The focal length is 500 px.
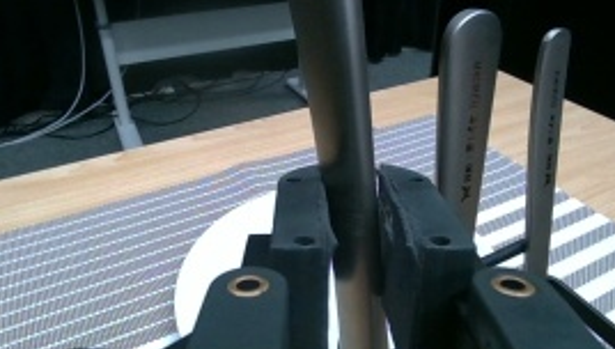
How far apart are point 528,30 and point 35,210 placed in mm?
1382

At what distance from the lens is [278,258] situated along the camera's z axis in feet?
0.249

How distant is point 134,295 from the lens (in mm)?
315

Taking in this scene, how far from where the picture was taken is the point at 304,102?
1998 mm

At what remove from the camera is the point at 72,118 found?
6.046ft

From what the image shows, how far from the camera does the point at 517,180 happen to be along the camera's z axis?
0.427 meters

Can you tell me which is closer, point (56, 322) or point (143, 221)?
point (56, 322)

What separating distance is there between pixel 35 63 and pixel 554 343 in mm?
2045

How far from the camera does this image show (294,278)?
0.076 m

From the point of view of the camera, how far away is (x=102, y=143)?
1.714 meters

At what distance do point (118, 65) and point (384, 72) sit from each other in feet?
4.012

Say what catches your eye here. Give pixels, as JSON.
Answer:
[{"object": "tallest utensil", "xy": [331, 79]}]

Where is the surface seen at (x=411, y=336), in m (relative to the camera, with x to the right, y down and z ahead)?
(0.017, 0.026, 0.079)

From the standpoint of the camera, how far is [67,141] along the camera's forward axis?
172.4 cm

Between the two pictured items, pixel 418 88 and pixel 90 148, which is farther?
pixel 90 148

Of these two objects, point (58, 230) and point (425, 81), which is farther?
point (425, 81)

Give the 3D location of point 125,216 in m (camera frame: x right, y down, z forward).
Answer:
(-0.141, 0.033, 0.383)

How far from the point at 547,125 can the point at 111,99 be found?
197.4 centimetres
